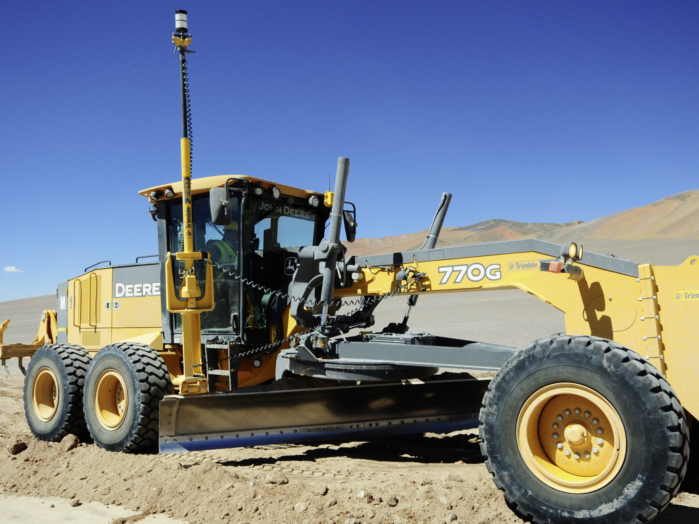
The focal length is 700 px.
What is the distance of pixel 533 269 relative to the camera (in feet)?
17.5

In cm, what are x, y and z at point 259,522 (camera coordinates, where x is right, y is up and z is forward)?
(-62, -179, 482)

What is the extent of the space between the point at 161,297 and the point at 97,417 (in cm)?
147

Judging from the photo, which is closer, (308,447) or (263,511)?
(263,511)

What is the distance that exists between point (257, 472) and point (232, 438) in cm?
44

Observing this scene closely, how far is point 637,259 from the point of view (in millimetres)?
46713

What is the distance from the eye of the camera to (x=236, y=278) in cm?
732

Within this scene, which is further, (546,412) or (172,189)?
(172,189)

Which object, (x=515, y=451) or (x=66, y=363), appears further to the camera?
(x=66, y=363)

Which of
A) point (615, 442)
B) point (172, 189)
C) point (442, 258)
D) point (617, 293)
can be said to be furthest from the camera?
point (172, 189)

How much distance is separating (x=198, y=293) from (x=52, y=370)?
2.51 m

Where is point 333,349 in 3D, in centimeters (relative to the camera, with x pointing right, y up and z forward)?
(-15, -80, 641)

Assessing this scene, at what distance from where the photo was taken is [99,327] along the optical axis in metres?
9.00

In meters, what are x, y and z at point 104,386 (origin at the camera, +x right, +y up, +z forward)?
(-2.56, -1.30, 7.38)

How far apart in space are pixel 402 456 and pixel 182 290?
112 inches

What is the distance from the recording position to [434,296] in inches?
1840

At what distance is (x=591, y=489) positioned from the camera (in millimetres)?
4093

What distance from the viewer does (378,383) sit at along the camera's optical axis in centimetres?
753

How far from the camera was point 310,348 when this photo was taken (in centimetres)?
654

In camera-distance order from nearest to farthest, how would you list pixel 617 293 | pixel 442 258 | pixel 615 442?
pixel 615 442
pixel 617 293
pixel 442 258

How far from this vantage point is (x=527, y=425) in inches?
174

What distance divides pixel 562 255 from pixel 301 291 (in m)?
2.81

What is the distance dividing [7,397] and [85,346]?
4.63m
